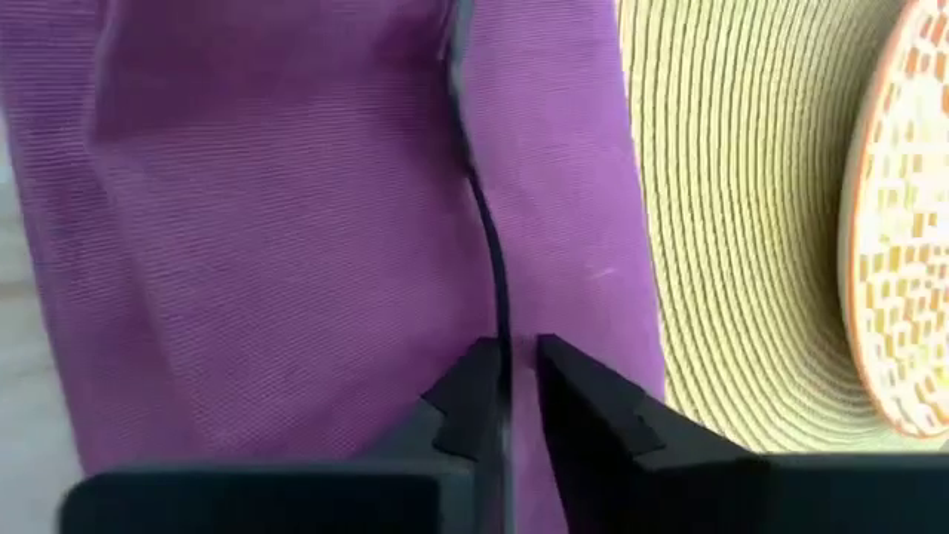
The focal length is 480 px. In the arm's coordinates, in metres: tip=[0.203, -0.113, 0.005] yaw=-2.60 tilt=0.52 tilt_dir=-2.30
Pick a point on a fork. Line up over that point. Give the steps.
Fork: pixel (500, 288)
Spot straight below the gripper: (502, 343)
Error right in the picture ≈ -0.002 m
Error up in the picture ≈ 0.015 m
Picture right, in the arm's axes = (cos(yaw), sin(yaw)) = (cos(-2.60), sin(-2.60)) = (-0.857, -0.516)
Picture up, in the arm's axes = (-sin(yaw), cos(yaw)) = (0.516, -0.857)
Move = error right · picture right + error up · picture up = -0.002 · (-0.857, -0.516) + 0.015 · (0.516, -0.857) = (0.009, -0.012) m
Goal = tip + move = (0.203, -0.113) + (0.009, -0.012) = (0.212, -0.125) m
Length of the move = √(0.009² + (-0.012)²) = 0.015 m
Lined up before moving (within 0.02 m)? 0.015 < 0.02, so yes
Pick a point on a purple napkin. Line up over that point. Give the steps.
Purple napkin: pixel (267, 223)
Spot straight below the gripper: (502, 343)
Error right in the picture ≈ -0.050 m
Error up in the picture ≈ 0.032 m
Picture right, in the arm's axes = (cos(yaw), sin(yaw)) = (cos(-2.60), sin(-2.60)) = (-0.857, -0.516)
Picture up, in the arm's axes = (-sin(yaw), cos(yaw)) = (0.516, -0.857)
Move = error right · picture right + error up · picture up = -0.050 · (-0.857, -0.516) + 0.032 · (0.516, -0.857) = (0.059, -0.002) m
Goal = tip + move = (0.203, -0.113) + (0.059, -0.002) = (0.262, -0.115) m
Length of the move = √(0.059² + (-0.002)²) = 0.059 m
Lined up before moving (within 0.02 m)? 0.059 ≥ 0.02, so no
